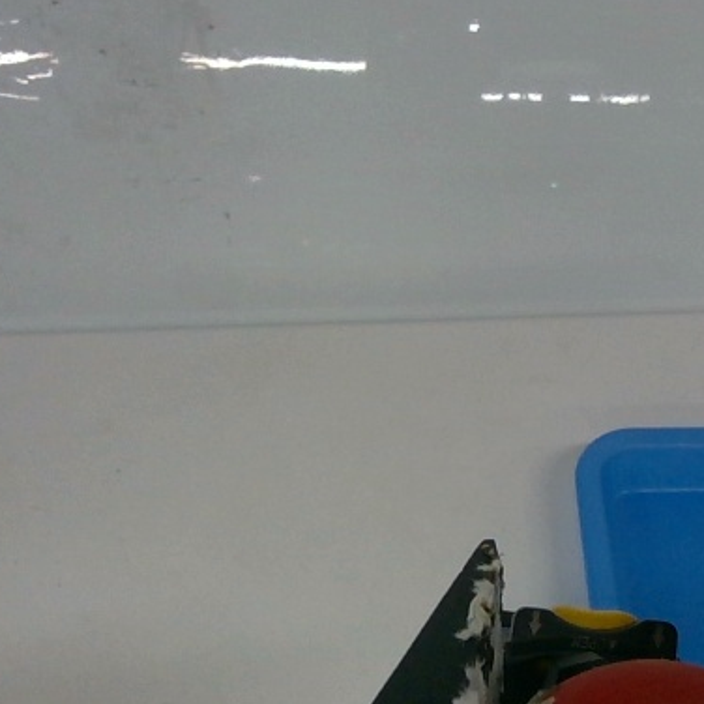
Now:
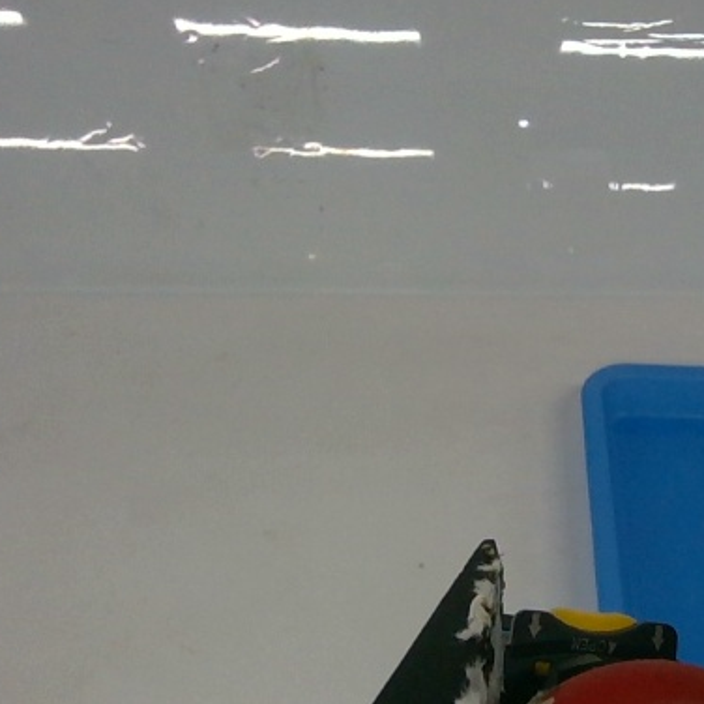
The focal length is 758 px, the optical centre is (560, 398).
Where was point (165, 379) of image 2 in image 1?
[33, 462]
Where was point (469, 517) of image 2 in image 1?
hidden
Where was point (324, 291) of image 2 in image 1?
[242, 316]
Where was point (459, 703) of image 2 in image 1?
on the gripper
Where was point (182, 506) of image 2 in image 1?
[55, 665]
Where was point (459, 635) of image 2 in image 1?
on the gripper
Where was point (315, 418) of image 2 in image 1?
[233, 514]
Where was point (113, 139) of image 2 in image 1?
out of view
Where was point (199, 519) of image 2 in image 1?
[78, 684]
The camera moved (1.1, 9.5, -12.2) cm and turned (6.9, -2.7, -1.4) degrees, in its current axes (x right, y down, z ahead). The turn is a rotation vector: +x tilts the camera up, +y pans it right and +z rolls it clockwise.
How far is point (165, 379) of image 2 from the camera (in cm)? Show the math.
Match in image 1: (33, 462)
Lens distortion: small
Corrected for the turn = (33, 462) rotated by (-6.9, 2.7, 1.4) degrees = (74, 539)
Parallax in y = 539 - 379 = 160 px
Pixels from centre = 539 - 398 = 141 px
Depth = (focal length * move down - pixels from centre * move ahead) / parallax = (758 * 9.5 - 141 * (-12.2)) / 160 = (7201 - (-1720.2)) / 160 = 8921.2 / 160 = 55.8 cm
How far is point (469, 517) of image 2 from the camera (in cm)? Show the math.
Match in image 1: hidden, so can't triangulate
Depth by eye ~ 47.4 cm
